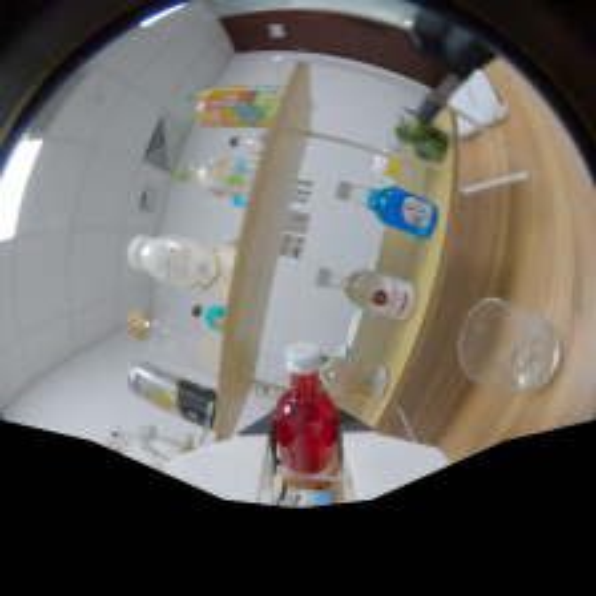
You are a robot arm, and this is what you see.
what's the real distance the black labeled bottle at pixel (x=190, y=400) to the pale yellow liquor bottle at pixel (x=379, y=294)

approximately 9.6 inches

